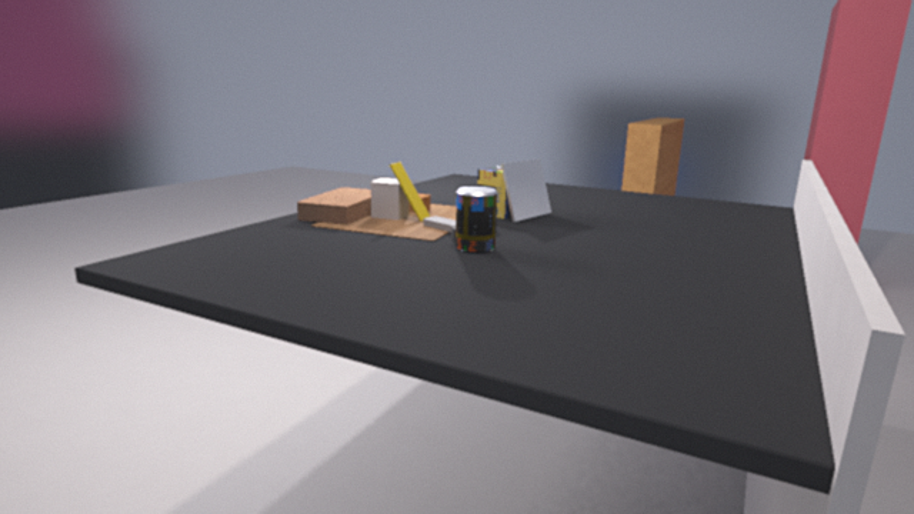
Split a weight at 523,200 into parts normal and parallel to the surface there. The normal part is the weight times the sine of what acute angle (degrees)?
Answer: about 18°
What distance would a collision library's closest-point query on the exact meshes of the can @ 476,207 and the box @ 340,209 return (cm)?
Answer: about 26.6 cm
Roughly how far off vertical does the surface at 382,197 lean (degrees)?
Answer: about 0°
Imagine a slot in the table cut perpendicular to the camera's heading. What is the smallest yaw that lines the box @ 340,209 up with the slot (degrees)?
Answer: about 73°
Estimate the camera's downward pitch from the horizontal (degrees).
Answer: about 16°
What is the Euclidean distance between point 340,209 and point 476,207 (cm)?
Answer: about 33.9 cm
